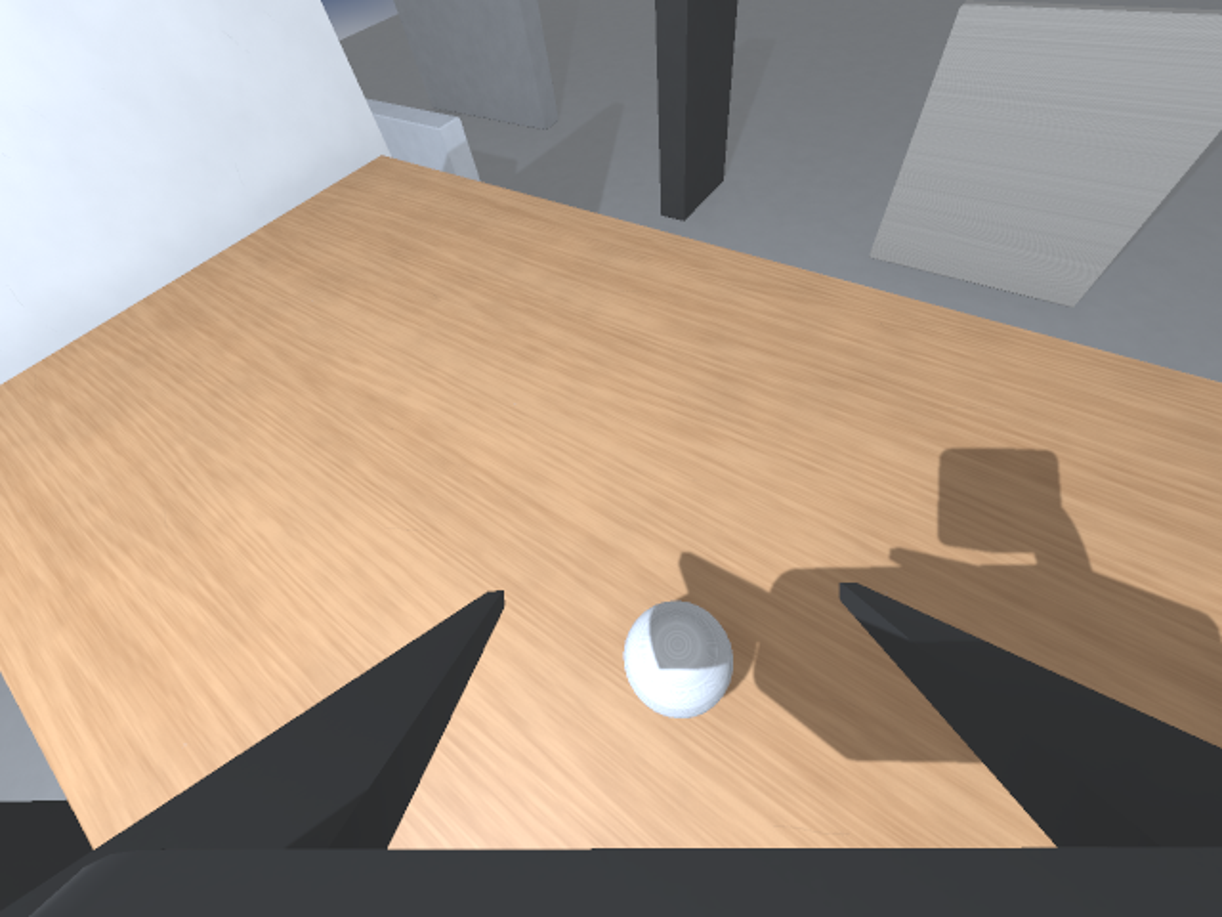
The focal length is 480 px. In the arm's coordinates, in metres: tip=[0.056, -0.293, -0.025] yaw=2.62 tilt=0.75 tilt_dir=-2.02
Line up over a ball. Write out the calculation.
Ball: pixel (678, 660)
Where the gripper would land if it went straight down: (671, 648)
Offset right in the picture: about 0.002 m
Offset up in the picture: about -0.004 m
Picture right, in the arm's axes = (cos(yaw), sin(yaw)) = (cos(2.62), sin(2.62)) = (-0.867, 0.498)
Picture up, in the arm's axes = (-sin(yaw), cos(yaw)) = (-0.498, -0.867)
Move = offset right * picture right + offset up * picture up = 0.002 * (-0.867, 0.498) + (-0.004) * (-0.498, -0.867) = (0.000, 0.004) m
Target = tip + move = (0.056, -0.293) + (0.000, 0.004) = (0.056, -0.289) m
Distance to move = sqrt(0.000^2 + 0.004^2) = 0.004 m
Lined up already (within 0.02 m)? 0.004 < 0.02, so yes
